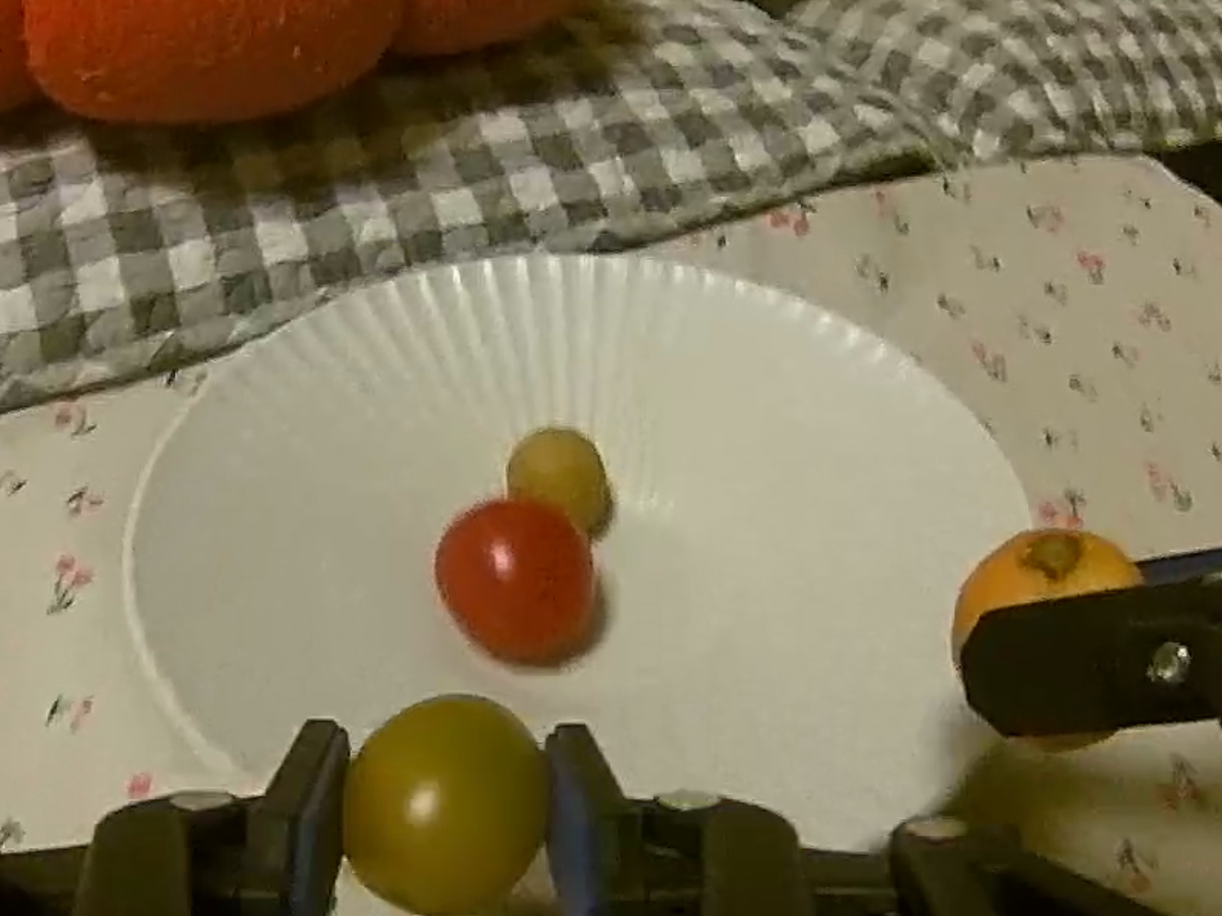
If only the right half of the picture were blacked out, would the white ribbed plate seen at <809, 497> be mostly blacked out too? -> yes
Ranking the objects by how close they appear to the image's bottom edge, closest first, does the olive-green tomato seen at <449, 781> rank above the red tomato seen at <518, 581>? -> yes
